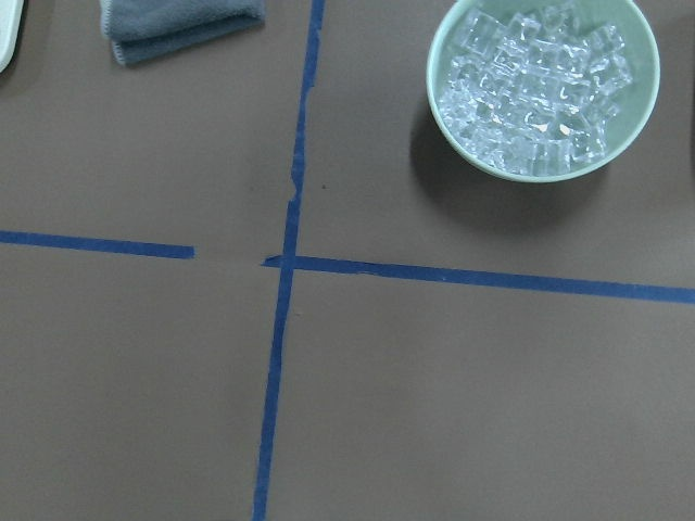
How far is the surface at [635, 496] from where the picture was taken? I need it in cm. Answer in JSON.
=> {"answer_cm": 32.9}
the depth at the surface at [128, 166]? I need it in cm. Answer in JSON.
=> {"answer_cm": 38.8}
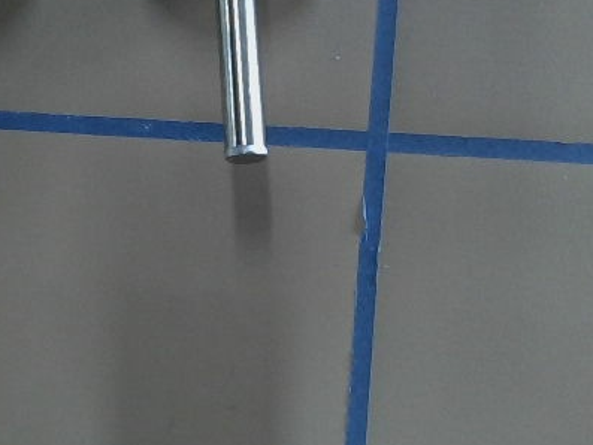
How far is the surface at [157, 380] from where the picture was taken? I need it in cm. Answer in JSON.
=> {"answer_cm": 34.8}
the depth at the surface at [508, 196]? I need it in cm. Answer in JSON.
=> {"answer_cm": 34.1}
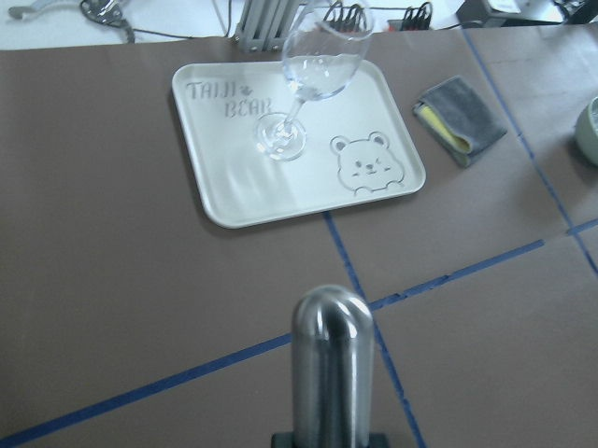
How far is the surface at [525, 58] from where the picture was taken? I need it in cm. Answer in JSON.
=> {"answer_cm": 81.2}
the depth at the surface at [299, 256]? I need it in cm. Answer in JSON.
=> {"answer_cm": 50.1}
